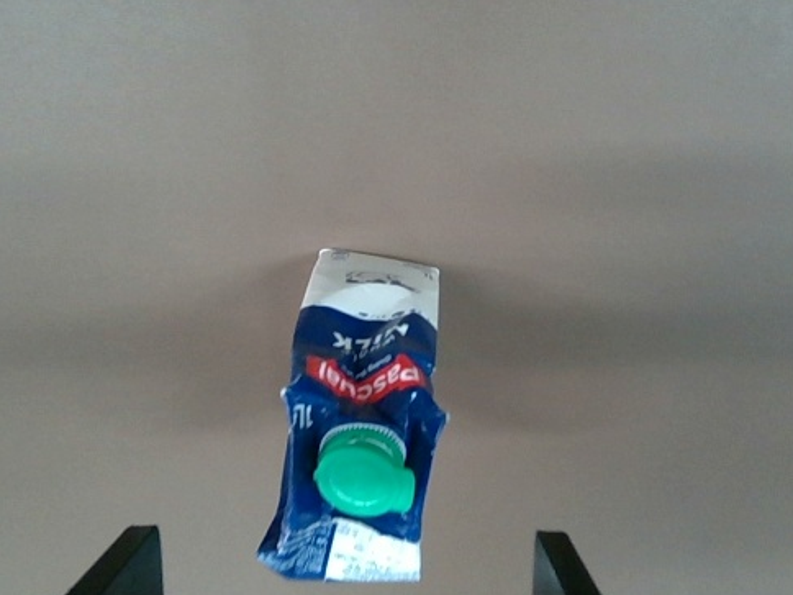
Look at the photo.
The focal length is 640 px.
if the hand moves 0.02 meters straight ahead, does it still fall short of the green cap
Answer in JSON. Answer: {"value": true}
